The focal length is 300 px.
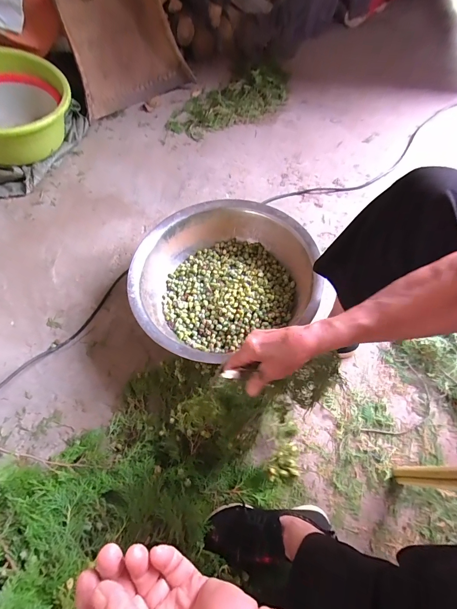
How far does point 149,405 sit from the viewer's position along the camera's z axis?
0.683 meters

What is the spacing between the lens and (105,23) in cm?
108.1

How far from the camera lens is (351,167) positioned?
1019 mm

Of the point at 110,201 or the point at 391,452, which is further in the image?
the point at 110,201

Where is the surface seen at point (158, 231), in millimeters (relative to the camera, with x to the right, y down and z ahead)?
(-177, -187, 754)

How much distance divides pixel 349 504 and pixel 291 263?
54.5cm

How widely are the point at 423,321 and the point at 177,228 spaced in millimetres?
618

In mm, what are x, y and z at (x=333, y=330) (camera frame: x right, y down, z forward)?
(119, 29, 338)

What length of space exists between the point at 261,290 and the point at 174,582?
60.6 centimetres

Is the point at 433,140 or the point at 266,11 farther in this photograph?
the point at 266,11

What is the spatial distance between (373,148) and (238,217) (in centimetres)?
64.6

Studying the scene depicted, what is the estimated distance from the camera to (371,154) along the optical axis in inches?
41.26

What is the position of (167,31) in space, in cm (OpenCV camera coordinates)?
(-23.3, -104.8, 113.8)

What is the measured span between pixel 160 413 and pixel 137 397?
0.065 m

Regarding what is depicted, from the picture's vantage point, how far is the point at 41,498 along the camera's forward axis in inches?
19.54

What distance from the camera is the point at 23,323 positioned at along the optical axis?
0.797 m

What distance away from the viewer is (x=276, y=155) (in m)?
1.055

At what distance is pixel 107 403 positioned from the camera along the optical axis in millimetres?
691

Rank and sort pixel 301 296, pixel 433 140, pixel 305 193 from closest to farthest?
pixel 301 296
pixel 305 193
pixel 433 140

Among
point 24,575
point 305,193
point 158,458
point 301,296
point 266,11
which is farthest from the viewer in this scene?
point 266,11

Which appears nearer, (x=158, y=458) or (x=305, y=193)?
(x=158, y=458)

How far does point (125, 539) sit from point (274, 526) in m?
0.247

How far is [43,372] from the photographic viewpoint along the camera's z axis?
0.731 m
